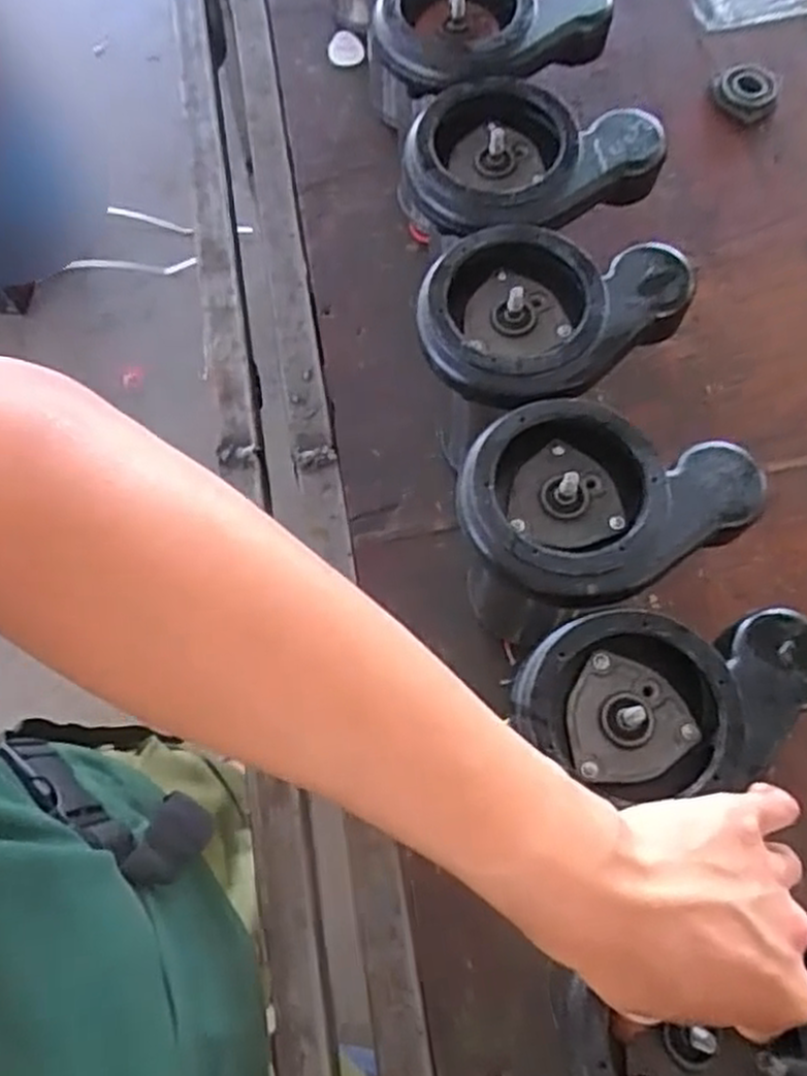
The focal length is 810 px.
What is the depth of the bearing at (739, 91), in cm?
77.9
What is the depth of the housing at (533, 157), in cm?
54.4
